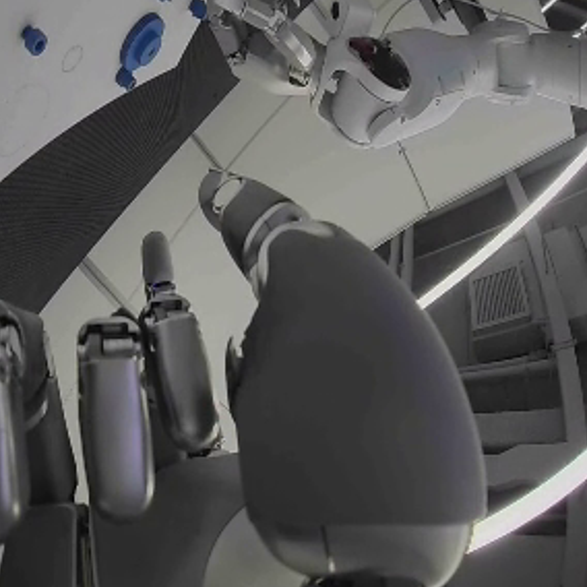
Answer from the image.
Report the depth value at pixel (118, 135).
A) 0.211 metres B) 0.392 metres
B)

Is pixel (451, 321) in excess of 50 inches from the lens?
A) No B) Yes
B)

